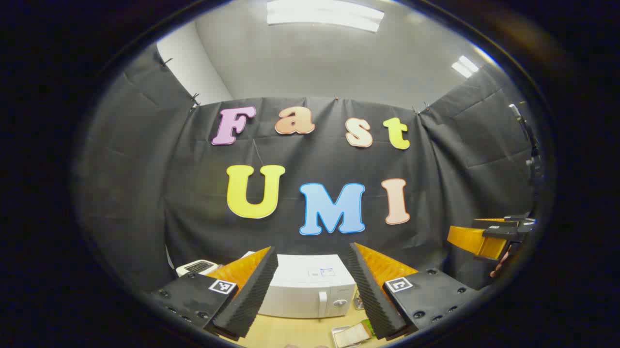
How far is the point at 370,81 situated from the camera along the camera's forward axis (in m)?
1.88

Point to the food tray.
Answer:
(349, 334)

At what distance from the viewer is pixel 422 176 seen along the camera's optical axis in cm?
87.8

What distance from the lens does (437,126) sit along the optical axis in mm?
832

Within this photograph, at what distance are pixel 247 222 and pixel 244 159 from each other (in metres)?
0.43

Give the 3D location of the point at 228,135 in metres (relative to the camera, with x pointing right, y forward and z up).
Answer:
(-0.564, 0.923, 0.328)

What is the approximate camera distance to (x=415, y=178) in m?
0.89

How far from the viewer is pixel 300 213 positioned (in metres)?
0.81

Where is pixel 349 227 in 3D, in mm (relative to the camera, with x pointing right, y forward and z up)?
(218, 802, -322)

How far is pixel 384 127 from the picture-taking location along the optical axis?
1.01 m

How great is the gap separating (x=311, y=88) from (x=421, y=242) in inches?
105.50

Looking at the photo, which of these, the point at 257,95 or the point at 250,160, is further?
the point at 257,95

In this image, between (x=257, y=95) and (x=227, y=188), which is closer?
(x=227, y=188)

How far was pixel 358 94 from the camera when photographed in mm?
2152

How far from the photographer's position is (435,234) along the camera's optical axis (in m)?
0.70

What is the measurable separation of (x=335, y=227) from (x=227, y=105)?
4.202 ft

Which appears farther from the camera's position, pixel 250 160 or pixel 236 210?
pixel 250 160

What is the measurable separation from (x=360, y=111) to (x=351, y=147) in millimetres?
388
